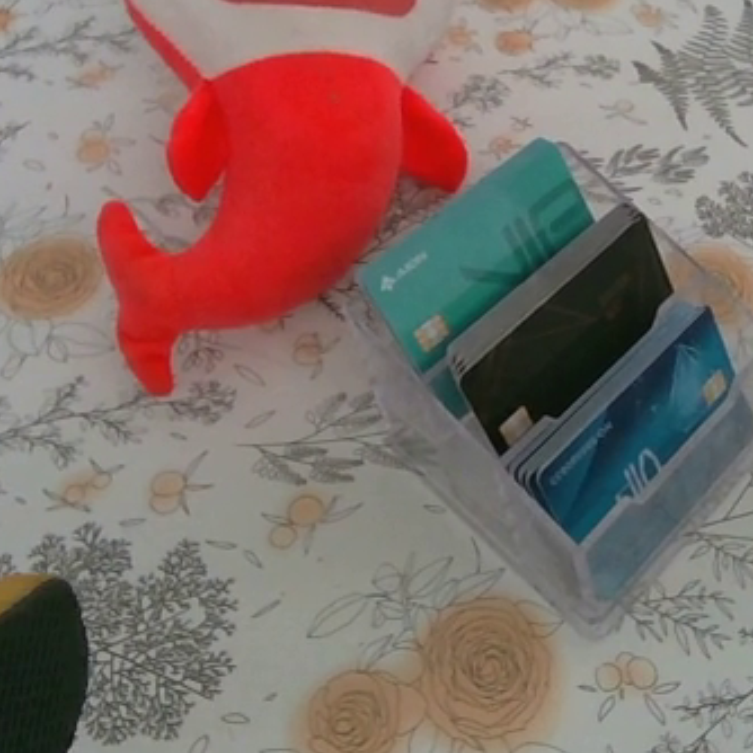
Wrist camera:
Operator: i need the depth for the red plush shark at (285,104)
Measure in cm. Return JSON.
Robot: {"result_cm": 31.6}
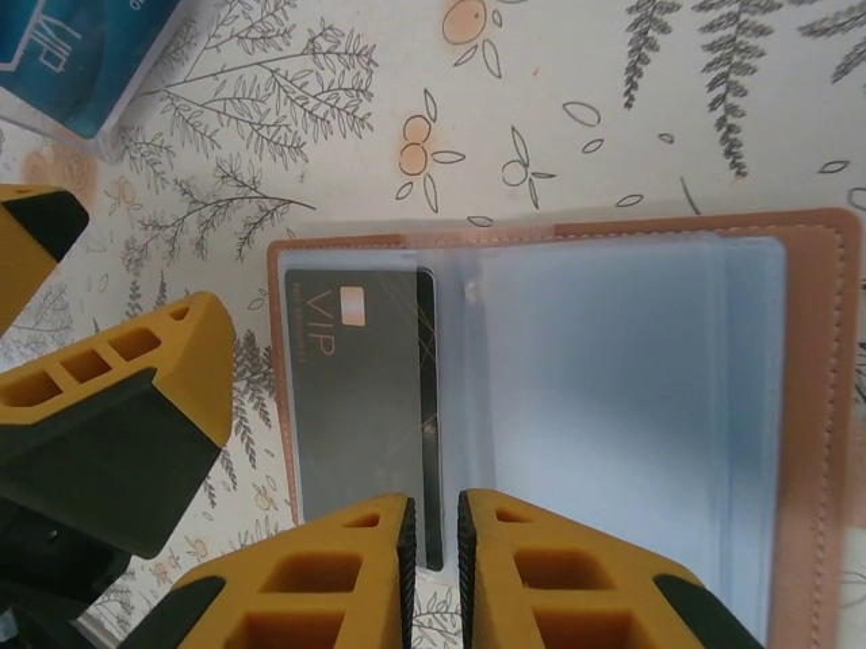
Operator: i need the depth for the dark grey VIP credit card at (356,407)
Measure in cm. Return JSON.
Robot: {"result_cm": 15.9}
